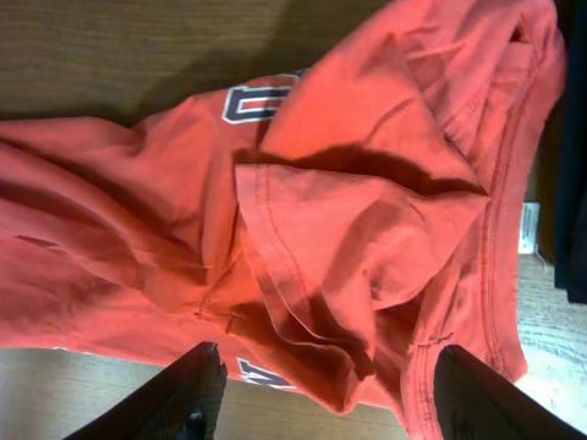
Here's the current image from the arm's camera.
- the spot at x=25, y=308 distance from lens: 32 centimeters.
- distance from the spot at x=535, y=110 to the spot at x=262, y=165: 16 centimeters.
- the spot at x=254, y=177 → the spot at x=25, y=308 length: 23 centimeters.
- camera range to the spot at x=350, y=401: 24 centimeters.
